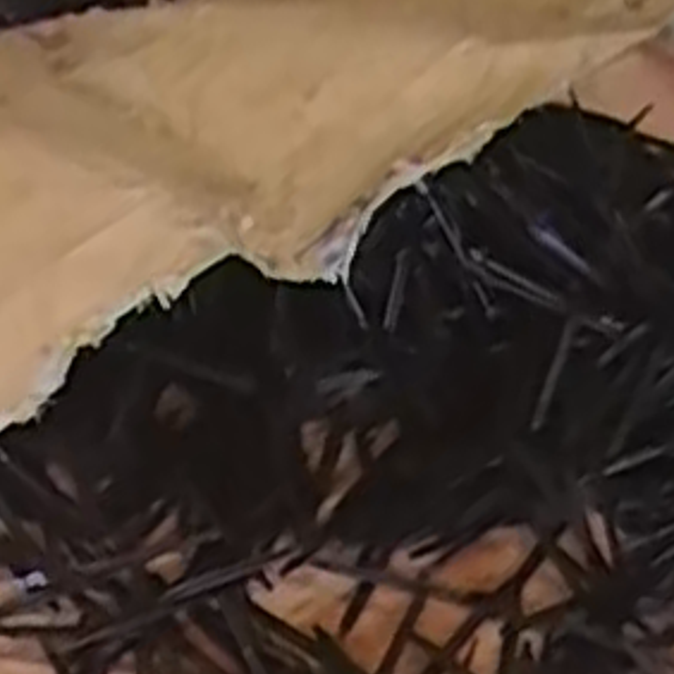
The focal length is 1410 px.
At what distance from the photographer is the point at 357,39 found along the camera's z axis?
772 mm

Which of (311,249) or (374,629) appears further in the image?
(311,249)

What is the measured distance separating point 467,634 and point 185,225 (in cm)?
23.0

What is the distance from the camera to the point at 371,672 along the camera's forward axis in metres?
0.620

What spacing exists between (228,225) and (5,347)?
12.0 cm

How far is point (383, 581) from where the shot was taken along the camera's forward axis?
2.170 feet

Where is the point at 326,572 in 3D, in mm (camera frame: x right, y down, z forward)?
(-5, 112, 668)

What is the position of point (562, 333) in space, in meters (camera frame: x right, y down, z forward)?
(0.120, -0.002, 0.746)

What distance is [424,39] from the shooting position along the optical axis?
76.3 centimetres

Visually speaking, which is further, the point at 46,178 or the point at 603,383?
the point at 603,383

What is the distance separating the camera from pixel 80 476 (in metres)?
0.701

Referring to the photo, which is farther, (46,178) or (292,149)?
(292,149)

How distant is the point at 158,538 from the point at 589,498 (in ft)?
0.707

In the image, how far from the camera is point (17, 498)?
2.222 ft

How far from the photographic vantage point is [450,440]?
2.393 feet

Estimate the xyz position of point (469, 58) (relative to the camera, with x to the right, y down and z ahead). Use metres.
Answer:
(0.070, -0.146, 0.741)

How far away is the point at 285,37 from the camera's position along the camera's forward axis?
30.37 inches

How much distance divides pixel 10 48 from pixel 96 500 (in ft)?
0.792

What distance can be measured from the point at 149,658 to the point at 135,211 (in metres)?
0.204

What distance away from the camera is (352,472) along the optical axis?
2.376ft

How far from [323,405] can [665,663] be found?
226 millimetres
